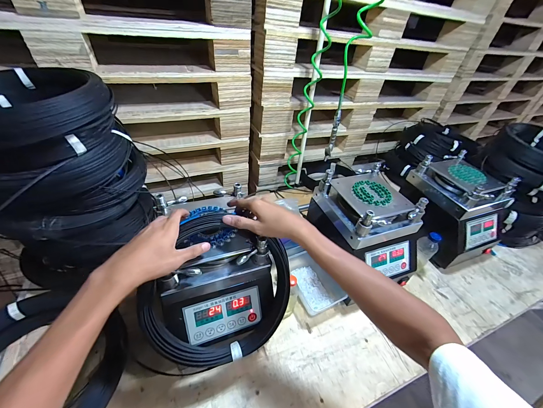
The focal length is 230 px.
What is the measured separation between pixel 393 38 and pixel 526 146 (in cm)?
65.2

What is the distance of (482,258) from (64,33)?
4.842ft

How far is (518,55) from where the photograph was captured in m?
1.413

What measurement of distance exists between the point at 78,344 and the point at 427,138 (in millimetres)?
1355

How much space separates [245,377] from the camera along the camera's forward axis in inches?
20.56

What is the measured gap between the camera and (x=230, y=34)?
2.425 feet

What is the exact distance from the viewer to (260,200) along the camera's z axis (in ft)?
1.400

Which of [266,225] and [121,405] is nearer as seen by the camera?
[266,225]

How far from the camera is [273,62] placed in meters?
0.825

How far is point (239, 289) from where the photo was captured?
0.482 m

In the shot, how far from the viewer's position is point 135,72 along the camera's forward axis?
711 millimetres

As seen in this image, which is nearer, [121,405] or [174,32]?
[121,405]

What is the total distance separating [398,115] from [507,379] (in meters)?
1.768

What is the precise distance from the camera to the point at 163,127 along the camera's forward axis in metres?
0.912

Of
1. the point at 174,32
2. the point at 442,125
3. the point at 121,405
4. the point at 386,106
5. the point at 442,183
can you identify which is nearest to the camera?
the point at 121,405

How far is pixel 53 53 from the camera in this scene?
24.02 inches

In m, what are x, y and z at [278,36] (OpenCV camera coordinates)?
(0.023, -0.562, 0.780)

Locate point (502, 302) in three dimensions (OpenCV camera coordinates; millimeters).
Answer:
(749, 318, 752)

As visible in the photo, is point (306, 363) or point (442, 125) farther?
point (442, 125)

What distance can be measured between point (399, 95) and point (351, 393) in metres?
1.533

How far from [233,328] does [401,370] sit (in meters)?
0.431

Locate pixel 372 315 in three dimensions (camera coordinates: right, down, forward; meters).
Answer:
(0.156, 0.171, 0.358)

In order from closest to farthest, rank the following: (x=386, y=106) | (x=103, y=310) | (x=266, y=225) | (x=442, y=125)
(x=103, y=310) < (x=266, y=225) < (x=386, y=106) < (x=442, y=125)
